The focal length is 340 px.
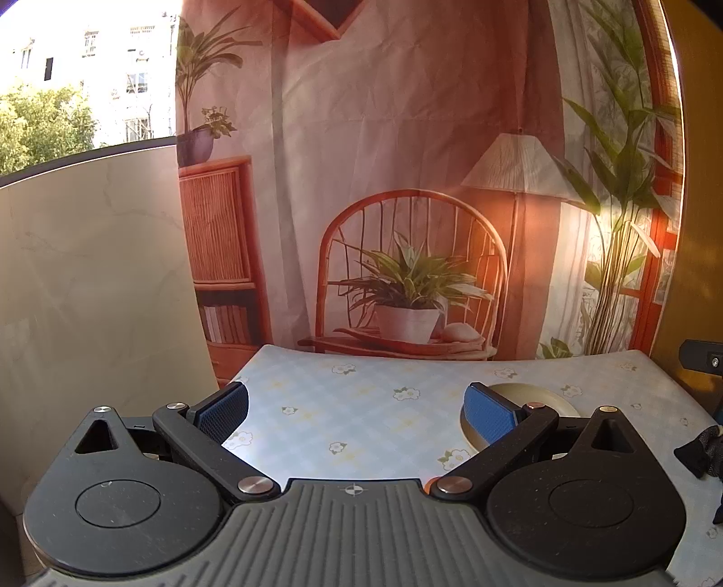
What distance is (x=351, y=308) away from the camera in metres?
0.753

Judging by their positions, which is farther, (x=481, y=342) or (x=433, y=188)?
(x=481, y=342)

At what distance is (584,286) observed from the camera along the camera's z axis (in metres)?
0.651

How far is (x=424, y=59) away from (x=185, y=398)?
3.866 feet

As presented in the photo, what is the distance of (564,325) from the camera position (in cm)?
69.7

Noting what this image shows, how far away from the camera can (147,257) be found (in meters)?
0.833

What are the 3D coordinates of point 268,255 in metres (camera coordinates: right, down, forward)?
(-0.189, -0.109, 0.725)

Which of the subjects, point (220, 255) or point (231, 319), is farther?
point (231, 319)

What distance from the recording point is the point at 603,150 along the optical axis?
20.61 inches

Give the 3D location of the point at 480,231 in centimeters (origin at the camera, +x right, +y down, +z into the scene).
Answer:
(25.2, -14.8, 63.8)

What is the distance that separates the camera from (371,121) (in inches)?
22.98

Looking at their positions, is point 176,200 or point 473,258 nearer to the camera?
point 473,258

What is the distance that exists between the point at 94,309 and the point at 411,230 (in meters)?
0.860

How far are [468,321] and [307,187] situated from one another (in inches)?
17.55

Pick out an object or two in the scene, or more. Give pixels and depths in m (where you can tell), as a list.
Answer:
- pale wall panel (100, 280): 0.738 m
- desk (362, 384): 0.586 m
- cream plate (547, 400)

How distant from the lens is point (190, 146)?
2.100 ft

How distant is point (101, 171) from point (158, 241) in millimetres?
276

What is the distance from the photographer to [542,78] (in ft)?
1.596
